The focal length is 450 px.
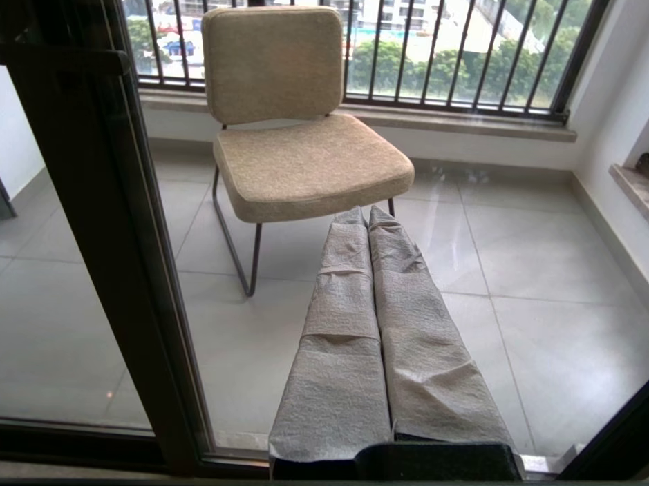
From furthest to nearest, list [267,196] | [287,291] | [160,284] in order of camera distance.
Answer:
[287,291] > [267,196] > [160,284]

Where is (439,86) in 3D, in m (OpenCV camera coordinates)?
(0.529, -0.716, 2.087)

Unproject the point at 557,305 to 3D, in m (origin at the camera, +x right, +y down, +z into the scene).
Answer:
(0.832, 0.225, 1.593)

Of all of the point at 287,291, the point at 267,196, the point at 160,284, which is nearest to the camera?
the point at 160,284

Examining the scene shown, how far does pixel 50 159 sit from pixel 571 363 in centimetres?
148.9

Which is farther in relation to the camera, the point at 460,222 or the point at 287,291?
the point at 460,222

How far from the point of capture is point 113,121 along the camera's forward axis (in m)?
0.510

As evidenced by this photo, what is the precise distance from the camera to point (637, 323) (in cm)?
153.8

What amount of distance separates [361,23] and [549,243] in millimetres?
1213

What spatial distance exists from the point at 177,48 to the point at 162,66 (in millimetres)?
122

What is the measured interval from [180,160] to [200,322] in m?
1.014

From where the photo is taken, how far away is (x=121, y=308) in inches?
26.90

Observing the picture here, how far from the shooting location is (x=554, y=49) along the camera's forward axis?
195.8cm

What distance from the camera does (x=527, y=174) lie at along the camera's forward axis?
2.192 metres

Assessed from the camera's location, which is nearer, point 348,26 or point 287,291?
point 287,291

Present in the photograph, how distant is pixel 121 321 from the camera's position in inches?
27.49

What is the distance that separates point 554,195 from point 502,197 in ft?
0.864

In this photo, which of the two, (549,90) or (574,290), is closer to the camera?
(574,290)

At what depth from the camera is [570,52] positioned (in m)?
1.965

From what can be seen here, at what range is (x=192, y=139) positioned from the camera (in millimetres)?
2238

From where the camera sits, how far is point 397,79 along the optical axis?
2086 millimetres

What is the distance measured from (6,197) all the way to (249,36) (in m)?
1.131

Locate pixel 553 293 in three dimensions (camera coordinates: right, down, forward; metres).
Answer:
(0.837, 0.185, 1.633)
